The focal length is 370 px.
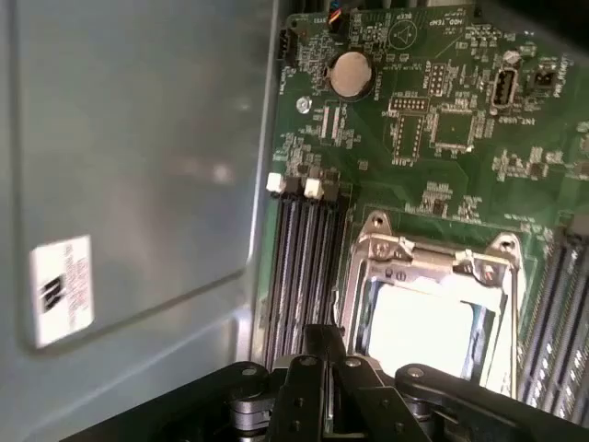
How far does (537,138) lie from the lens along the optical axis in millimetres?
144

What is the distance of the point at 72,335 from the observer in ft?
0.367

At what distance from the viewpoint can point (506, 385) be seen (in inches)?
6.26

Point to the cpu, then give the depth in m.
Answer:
(428, 327), 0.164 m

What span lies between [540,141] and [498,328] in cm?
8.0

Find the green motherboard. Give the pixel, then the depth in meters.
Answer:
(442,110), 0.157 meters

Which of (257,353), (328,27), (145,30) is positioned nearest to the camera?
(145,30)

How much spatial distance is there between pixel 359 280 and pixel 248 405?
0.092m

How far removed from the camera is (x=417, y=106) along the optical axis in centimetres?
16.1

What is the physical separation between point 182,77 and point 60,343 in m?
0.097

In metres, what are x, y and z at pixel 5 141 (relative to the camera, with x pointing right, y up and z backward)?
(-0.068, 0.020, -0.084)

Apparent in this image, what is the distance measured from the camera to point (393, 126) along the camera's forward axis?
0.167 m

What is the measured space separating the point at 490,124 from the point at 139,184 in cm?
14.0

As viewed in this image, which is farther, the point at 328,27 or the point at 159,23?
the point at 328,27

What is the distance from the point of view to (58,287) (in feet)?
0.345

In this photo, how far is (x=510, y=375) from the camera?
15.8cm

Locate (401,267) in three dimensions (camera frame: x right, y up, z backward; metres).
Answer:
(0.049, -0.019, -0.166)

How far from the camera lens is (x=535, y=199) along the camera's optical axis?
14.7 cm

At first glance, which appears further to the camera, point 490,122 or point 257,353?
point 257,353
